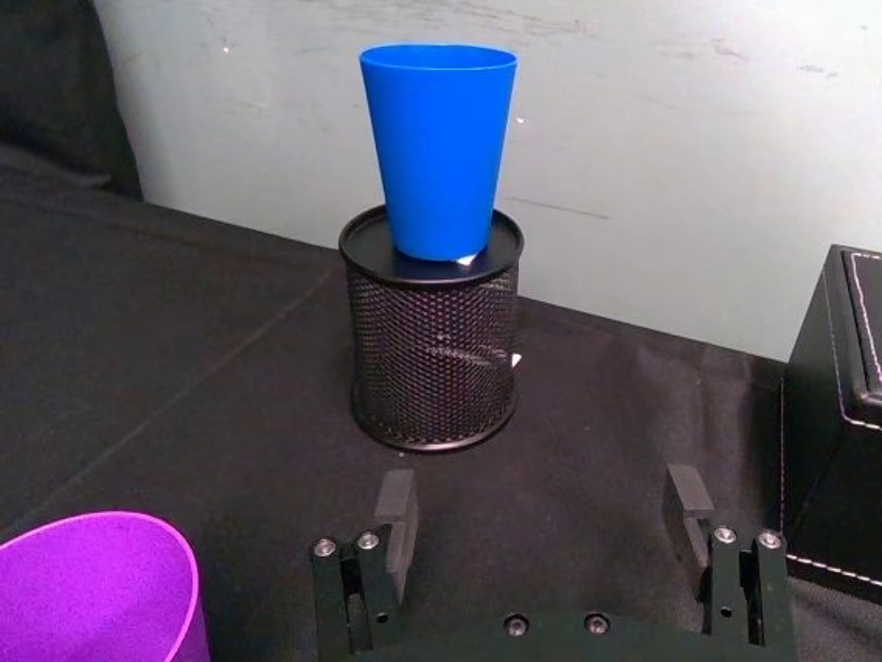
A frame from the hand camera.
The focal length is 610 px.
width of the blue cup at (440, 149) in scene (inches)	2.0
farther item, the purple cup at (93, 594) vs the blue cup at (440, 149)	blue cup
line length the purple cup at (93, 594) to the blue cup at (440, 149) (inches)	7.0
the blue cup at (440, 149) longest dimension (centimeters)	9.7
